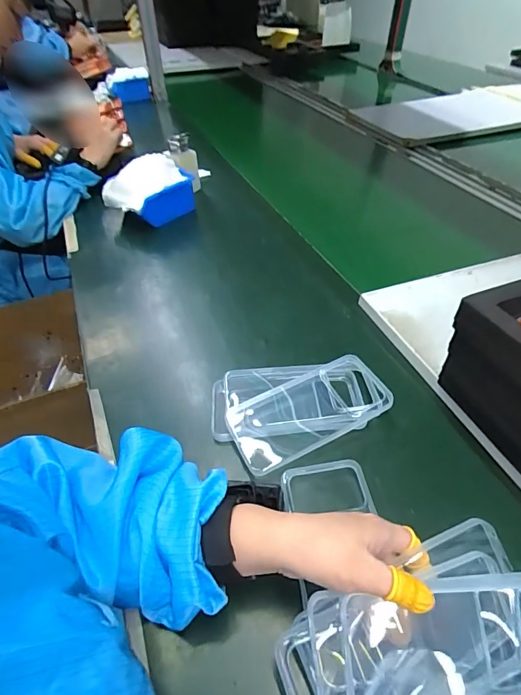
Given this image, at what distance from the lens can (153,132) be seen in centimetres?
135.2

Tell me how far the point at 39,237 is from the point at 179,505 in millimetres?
696

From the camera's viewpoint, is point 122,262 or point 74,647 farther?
point 122,262

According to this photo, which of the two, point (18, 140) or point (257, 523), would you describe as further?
point (18, 140)

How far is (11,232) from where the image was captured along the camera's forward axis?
74.8 centimetres

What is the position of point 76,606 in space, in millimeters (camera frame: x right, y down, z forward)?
(-115, 162, 251)

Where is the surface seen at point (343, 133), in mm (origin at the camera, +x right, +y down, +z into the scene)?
(254, -649, 1221)

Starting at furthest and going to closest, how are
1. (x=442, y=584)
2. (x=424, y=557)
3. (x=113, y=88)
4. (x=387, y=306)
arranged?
(x=113, y=88), (x=387, y=306), (x=424, y=557), (x=442, y=584)

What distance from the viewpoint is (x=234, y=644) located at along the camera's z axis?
0.31m

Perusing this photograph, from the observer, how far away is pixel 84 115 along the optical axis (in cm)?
113.0

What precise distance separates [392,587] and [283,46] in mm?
2144

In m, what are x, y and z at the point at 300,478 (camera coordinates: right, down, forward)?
(0.039, 0.130, 0.398)

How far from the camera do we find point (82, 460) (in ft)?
1.21

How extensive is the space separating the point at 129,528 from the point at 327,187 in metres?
1.35

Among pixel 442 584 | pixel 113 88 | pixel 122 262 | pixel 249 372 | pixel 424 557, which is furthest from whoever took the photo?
pixel 113 88

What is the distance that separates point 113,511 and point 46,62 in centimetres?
144.8

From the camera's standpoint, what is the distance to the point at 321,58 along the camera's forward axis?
5.641 ft

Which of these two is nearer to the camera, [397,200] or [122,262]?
[122,262]

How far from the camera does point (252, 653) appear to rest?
303mm

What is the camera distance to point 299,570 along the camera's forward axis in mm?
269

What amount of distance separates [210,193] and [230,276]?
0.980ft

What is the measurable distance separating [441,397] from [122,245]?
0.58m

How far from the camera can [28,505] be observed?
0.25m
